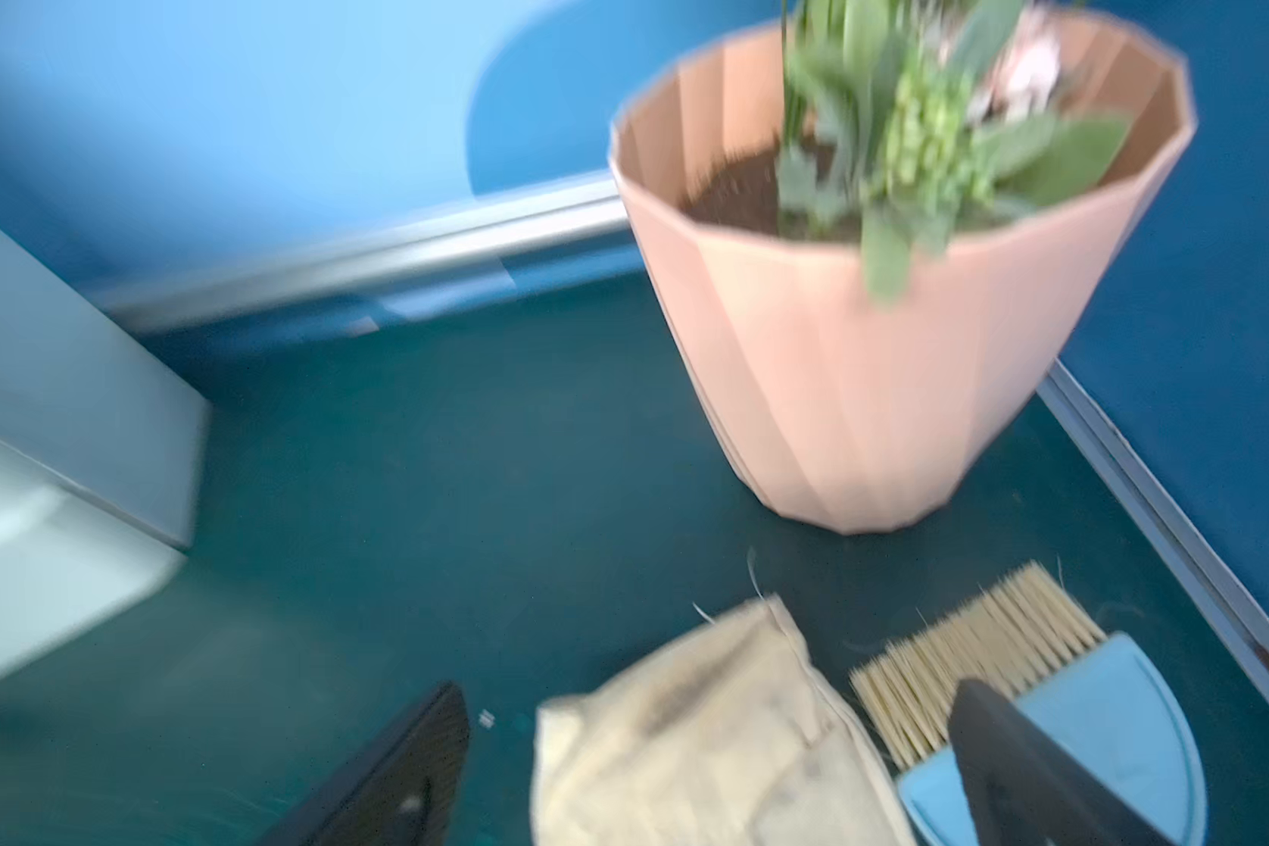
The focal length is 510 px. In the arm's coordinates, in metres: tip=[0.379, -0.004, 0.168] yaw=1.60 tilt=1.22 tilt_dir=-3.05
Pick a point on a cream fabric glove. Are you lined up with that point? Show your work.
Cream fabric glove: pixel (718, 771)
Where the gripper would land if lowered vertically: (756, 839)
Error right in the picture ≈ -0.014 m
Error up in the picture ≈ 0.022 m
Picture right, in the arm's axes = (cos(yaw), sin(yaw)) = (cos(1.60), sin(1.60)) = (-0.029, 1.000)
Picture up, in the arm's axes = (-sin(yaw), cos(yaw)) = (-1.000, -0.029)
Move = error right * picture right + error up * picture up = -0.014 * (-0.029, 1.000) + 0.022 * (-1.000, -0.029) = (-0.022, -0.015) m
Goal = tip + move = (0.379, -0.004) + (-0.022, -0.015) = (0.357, -0.019) m
Length of the move = sqrt((-0.022)^2 + (-0.015)^2) = 0.027 m
Lined up (within 0.02 m)? 0.027 >= 0.02, so no
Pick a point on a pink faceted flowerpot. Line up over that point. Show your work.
Pink faceted flowerpot: pixel (876, 338)
Where the gripper would land if lowered vertically: (756, 839)
Error right in the picture ≈ 0.055 m
Error up in the picture ≈ 0.102 m
Picture right, in the arm's axes = (cos(yaw), sin(yaw)) = (cos(1.60), sin(1.60)) = (-0.029, 1.000)
Picture up, in the arm's axes = (-sin(yaw), cos(yaw)) = (-1.000, -0.029)
Move = error right * picture right + error up * picture up = 0.055 * (-0.029, 1.000) + 0.102 * (-1.000, -0.029) = (-0.104, 0.052) m
Goal = tip + move = (0.379, -0.004) + (-0.104, 0.052) = (0.275, 0.048) m
Length of the move = sqrt((-0.104)^2 + 0.052^2) = 0.116 m
Lined up before moving (within 0.02 m)? 0.116 >= 0.02, so no
